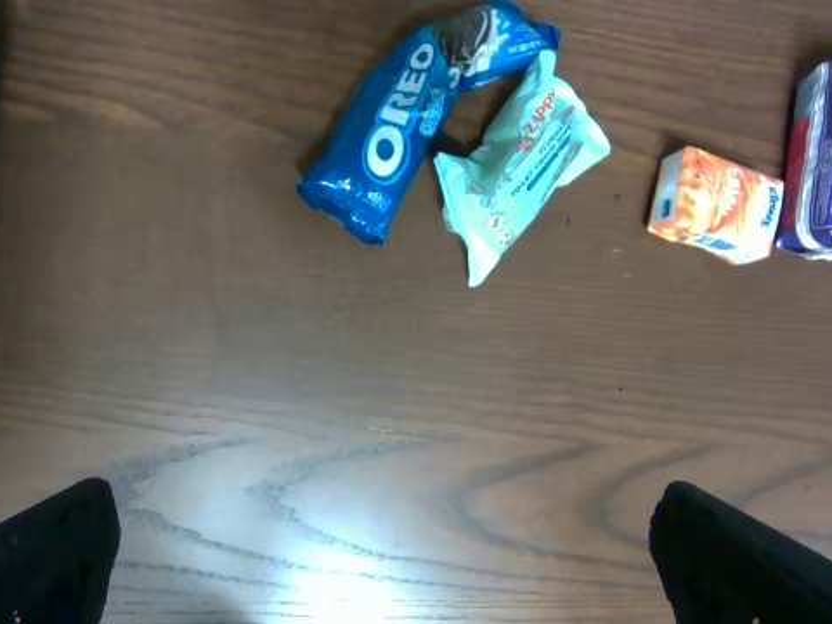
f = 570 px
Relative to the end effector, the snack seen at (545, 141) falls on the right.
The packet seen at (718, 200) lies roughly 34.0 centimetres from the fingertips.
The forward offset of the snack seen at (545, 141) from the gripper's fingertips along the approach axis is 25.3 centimetres.
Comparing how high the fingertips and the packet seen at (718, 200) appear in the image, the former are lower.
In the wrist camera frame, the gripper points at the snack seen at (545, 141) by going up.
